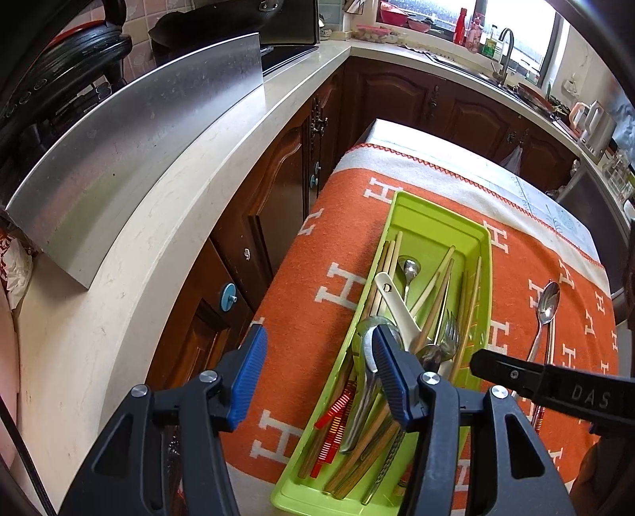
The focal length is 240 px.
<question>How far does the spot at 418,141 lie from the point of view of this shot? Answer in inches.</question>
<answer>Close to 15.2 in.</answer>
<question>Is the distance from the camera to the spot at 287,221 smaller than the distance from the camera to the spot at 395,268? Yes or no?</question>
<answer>No.</answer>
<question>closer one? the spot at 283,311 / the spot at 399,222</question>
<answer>Pretty sure it's the spot at 283,311.</answer>
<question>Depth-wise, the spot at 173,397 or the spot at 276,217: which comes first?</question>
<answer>The spot at 173,397 is closer.</answer>
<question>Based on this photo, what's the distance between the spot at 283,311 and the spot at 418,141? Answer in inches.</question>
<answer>Roughly 15.4 in in a straight line.</answer>
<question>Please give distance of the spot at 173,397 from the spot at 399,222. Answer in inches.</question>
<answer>About 10.3 in apart.</answer>
